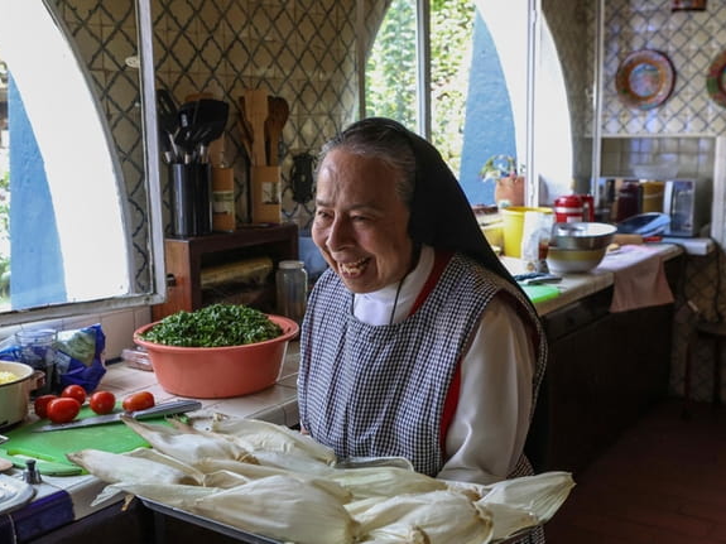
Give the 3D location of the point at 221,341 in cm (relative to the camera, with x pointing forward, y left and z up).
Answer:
(207, 35, -17)

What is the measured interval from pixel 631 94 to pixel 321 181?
3762 mm

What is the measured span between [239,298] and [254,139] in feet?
1.73

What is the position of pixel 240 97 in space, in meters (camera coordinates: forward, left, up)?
(2.70, 0.40, 0.56)

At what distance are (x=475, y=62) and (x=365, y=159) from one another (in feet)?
10.2

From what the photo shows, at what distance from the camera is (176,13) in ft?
8.17

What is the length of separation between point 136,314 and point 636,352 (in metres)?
2.82

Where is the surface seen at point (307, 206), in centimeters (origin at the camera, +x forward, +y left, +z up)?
(308, 20, 24)

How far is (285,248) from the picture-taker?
2.83m

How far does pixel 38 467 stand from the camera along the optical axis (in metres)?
1.60

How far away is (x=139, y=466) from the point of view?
136 centimetres

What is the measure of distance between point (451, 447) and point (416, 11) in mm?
2559

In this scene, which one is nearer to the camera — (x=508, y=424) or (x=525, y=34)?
(x=508, y=424)

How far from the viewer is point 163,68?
2483 mm

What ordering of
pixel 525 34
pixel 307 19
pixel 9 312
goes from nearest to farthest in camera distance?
1. pixel 9 312
2. pixel 307 19
3. pixel 525 34

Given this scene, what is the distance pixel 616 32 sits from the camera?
483cm

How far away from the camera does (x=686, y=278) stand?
4.89m

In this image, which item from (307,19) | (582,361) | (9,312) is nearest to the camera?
(9,312)

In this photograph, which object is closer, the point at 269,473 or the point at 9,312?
the point at 269,473

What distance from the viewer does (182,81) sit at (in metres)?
2.55

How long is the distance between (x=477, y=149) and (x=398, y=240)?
3001mm

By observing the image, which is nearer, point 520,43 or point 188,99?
point 188,99

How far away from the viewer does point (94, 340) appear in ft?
7.03
